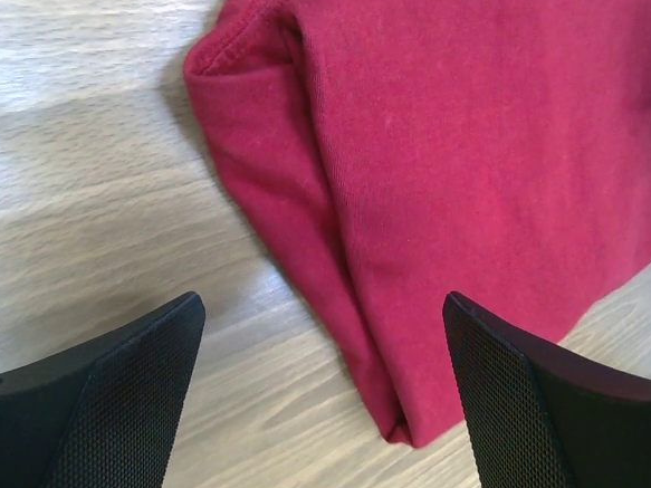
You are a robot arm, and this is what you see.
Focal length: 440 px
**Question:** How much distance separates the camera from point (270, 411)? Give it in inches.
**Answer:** 7.9

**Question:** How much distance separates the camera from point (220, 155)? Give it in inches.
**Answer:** 6.1

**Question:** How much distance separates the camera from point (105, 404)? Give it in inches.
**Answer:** 3.5

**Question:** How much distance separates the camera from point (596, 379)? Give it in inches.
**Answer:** 2.9

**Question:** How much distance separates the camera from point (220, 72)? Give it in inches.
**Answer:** 5.8

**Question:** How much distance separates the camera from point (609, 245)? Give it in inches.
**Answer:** 10.1

